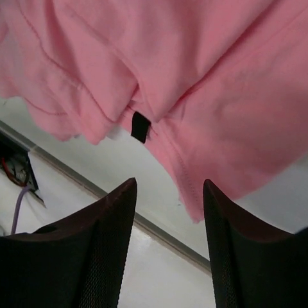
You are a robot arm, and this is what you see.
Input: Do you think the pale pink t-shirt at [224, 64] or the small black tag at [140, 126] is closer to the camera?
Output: The nearer one is the pale pink t-shirt.
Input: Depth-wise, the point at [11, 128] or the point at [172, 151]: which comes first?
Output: The point at [172, 151] is closest.
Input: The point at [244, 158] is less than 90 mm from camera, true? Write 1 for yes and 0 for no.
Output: 0
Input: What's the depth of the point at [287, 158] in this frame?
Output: Estimated at 143 mm.
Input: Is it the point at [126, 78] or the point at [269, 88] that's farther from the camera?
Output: It would be the point at [126, 78].
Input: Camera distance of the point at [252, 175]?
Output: That's 161 mm.
